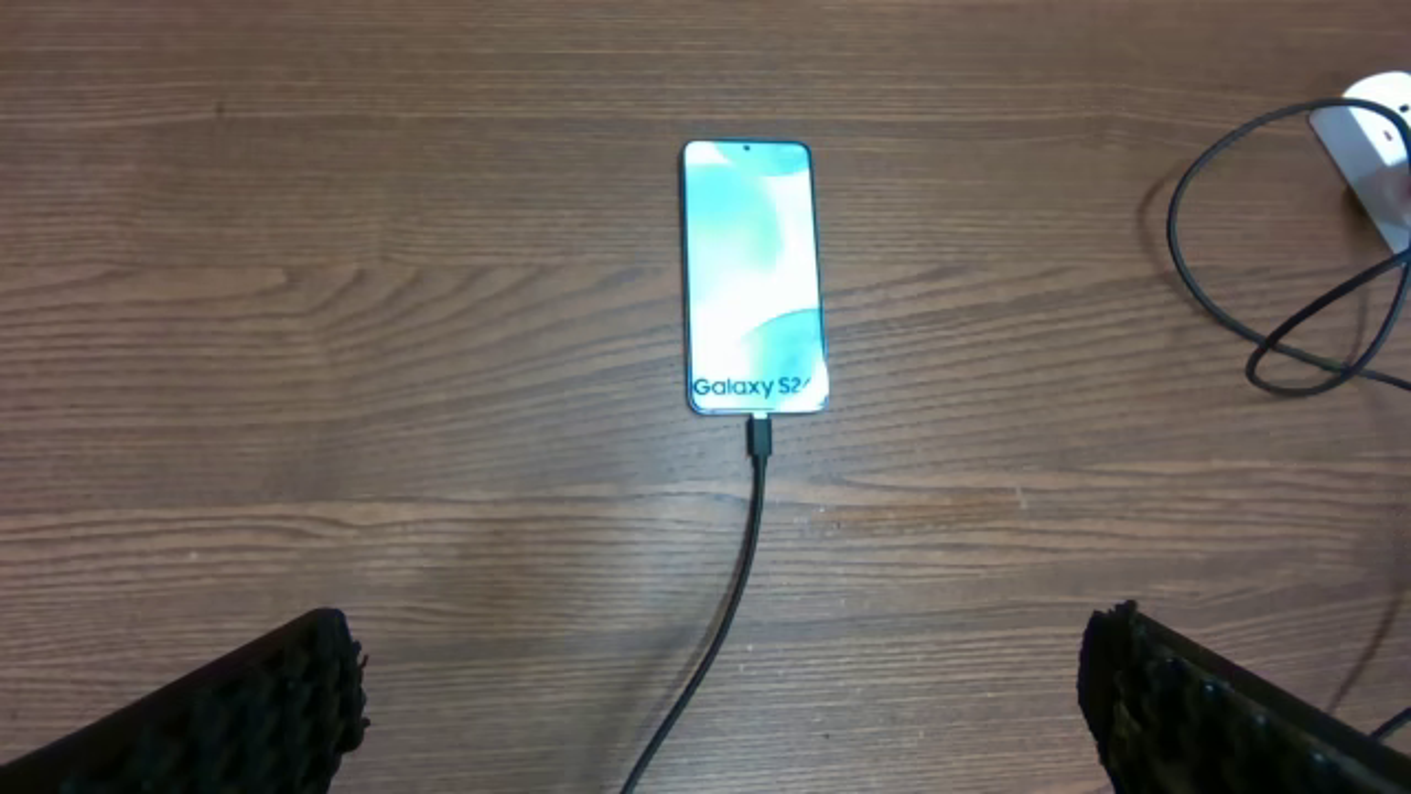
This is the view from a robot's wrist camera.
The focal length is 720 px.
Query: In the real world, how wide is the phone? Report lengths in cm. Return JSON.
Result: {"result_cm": 7.4}
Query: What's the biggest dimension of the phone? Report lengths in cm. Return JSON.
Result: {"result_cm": 15.6}
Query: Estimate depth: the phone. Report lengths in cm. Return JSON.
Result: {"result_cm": 38.8}
